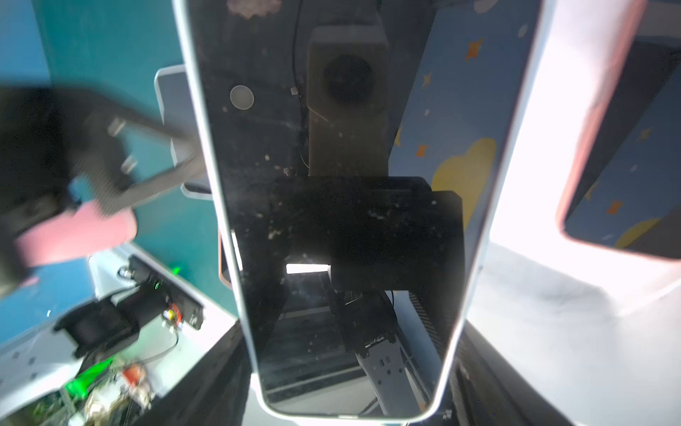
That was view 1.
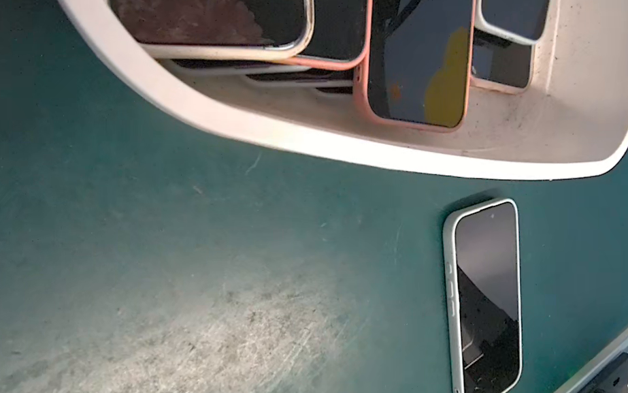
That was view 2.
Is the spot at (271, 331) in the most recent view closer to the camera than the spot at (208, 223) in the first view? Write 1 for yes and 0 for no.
1
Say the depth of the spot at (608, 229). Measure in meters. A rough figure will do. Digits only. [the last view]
0.44
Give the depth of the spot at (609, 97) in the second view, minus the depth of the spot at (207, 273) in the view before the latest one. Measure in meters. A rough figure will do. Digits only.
-0.09
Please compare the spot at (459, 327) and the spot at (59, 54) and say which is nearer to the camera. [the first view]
spot at (459, 327)
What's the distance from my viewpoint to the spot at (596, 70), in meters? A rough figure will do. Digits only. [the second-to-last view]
0.15
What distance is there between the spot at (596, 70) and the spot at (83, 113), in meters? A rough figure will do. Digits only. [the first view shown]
0.28
